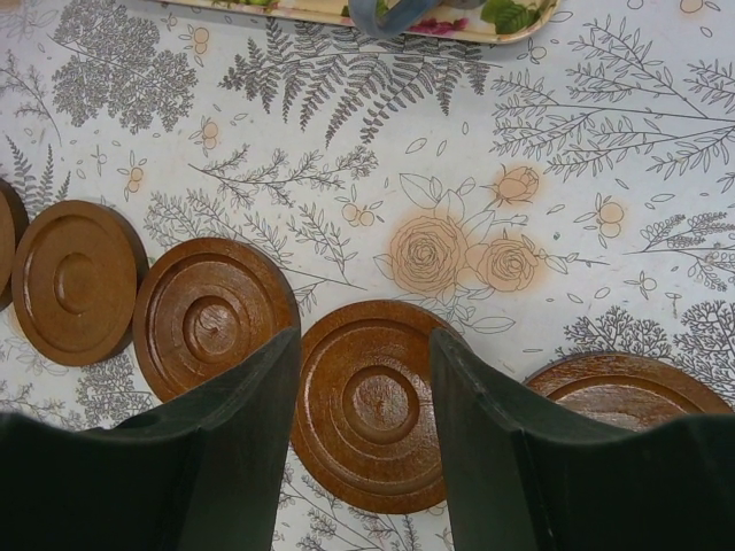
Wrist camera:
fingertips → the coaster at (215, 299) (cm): 14.7
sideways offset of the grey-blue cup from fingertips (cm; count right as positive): 0.9
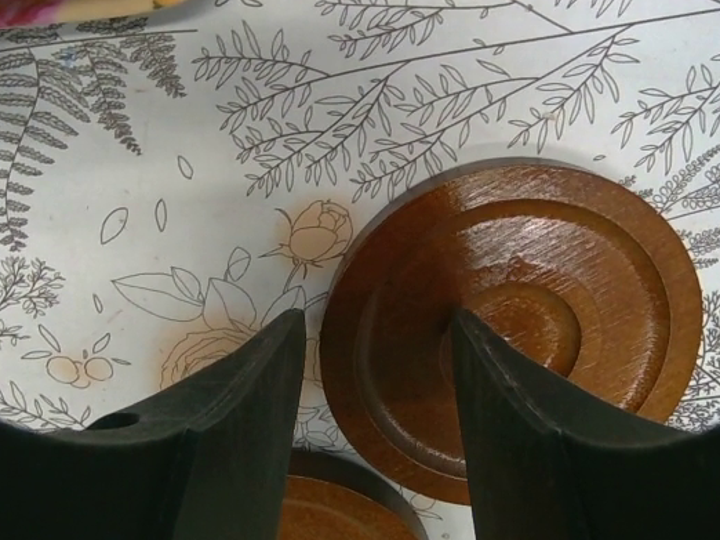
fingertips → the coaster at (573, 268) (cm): 5.5
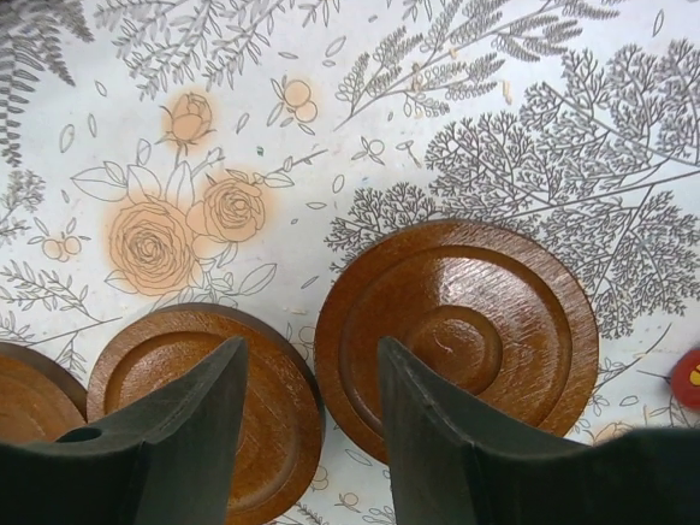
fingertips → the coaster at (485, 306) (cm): 7.4
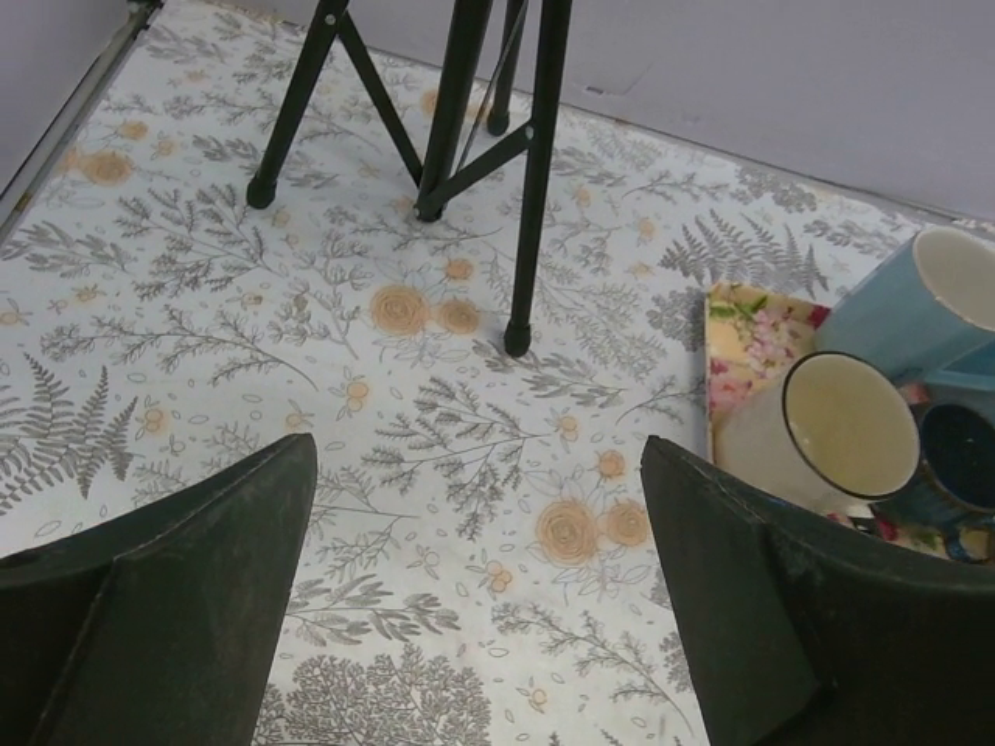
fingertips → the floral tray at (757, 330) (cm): 39.0
